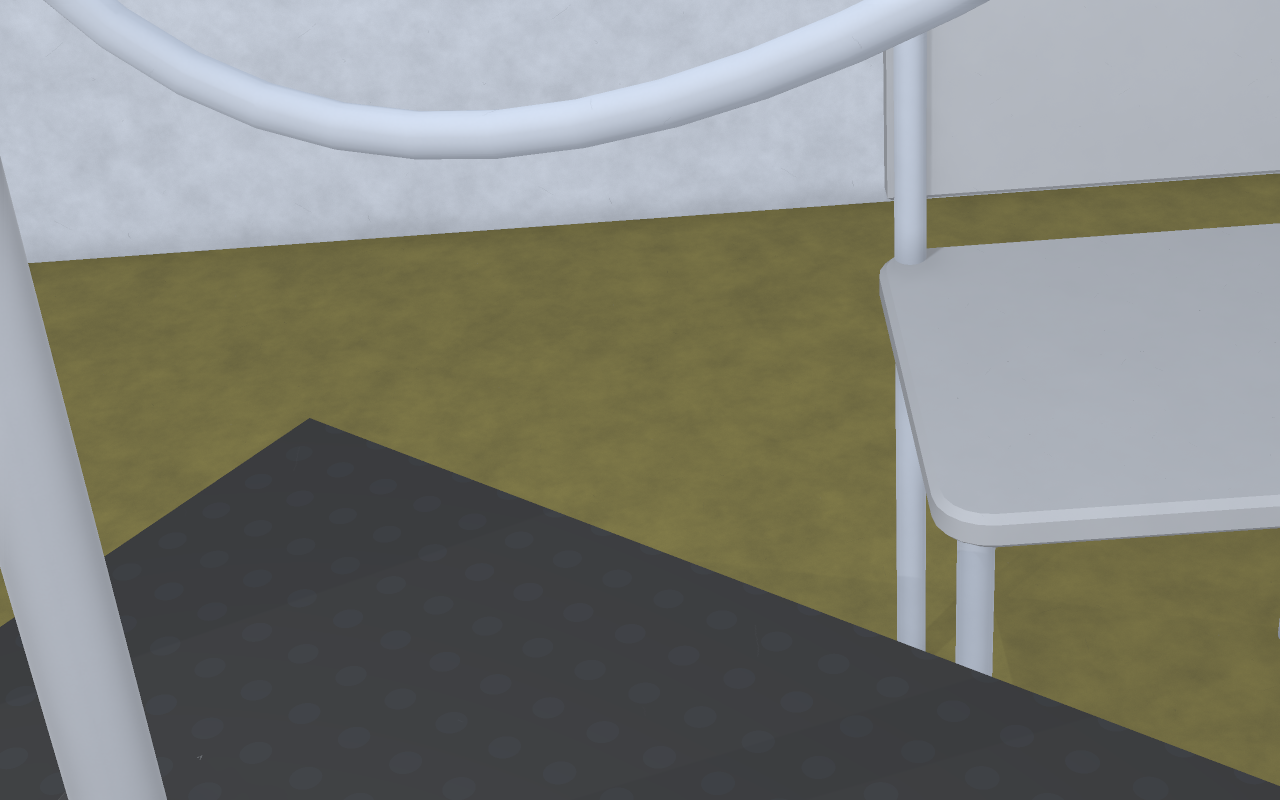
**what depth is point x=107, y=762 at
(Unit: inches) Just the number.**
23.5

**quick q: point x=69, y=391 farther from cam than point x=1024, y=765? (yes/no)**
Yes.

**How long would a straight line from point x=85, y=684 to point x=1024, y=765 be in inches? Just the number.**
12.3

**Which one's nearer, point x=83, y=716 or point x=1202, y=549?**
point x=83, y=716

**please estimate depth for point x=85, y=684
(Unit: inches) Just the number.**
22.9

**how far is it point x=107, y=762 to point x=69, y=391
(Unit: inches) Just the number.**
84.0

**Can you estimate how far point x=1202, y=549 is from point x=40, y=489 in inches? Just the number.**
71.9

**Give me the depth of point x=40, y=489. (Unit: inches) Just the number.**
21.6

